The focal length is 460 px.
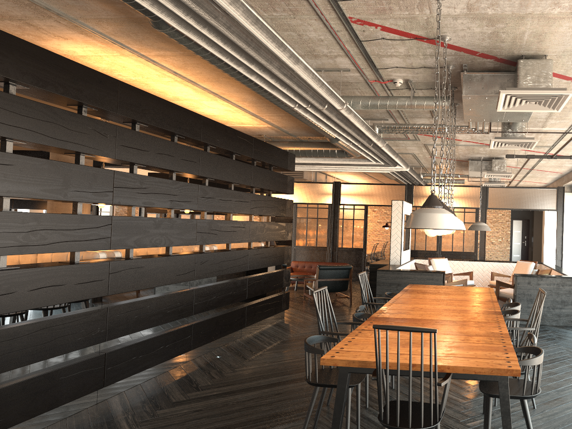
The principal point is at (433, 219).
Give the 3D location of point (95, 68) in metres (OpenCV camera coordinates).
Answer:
(-3.47, -1.55, 4.78)

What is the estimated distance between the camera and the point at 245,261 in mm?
6273

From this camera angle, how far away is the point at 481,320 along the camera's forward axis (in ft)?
13.0

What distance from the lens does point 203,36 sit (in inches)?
118

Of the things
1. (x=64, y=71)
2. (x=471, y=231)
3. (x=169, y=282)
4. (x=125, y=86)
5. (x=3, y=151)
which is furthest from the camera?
(x=471, y=231)

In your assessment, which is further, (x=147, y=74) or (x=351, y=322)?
(x=147, y=74)

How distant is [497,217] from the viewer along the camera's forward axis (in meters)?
16.8

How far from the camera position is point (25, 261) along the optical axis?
4238 mm

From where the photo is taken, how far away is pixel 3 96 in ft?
9.85

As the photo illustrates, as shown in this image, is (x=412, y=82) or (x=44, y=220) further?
(x=412, y=82)

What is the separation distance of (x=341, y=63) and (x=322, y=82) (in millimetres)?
653

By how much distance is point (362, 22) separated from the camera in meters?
3.50

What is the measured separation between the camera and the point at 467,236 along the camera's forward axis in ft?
43.3

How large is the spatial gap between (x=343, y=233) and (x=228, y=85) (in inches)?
336

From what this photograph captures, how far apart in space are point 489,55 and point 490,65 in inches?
10.5

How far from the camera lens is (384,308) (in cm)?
441

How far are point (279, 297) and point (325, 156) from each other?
8.23 ft

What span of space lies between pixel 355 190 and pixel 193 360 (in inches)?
300

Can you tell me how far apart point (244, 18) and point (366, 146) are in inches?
157

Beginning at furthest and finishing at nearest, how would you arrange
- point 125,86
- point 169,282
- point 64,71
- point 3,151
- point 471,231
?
1. point 471,231
2. point 169,282
3. point 125,86
4. point 64,71
5. point 3,151

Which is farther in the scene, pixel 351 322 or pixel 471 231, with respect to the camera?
pixel 471 231

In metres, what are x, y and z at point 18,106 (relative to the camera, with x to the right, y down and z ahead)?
(-2.77, -0.75, 3.10)

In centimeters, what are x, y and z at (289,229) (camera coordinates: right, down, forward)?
(-240, 18, 772)
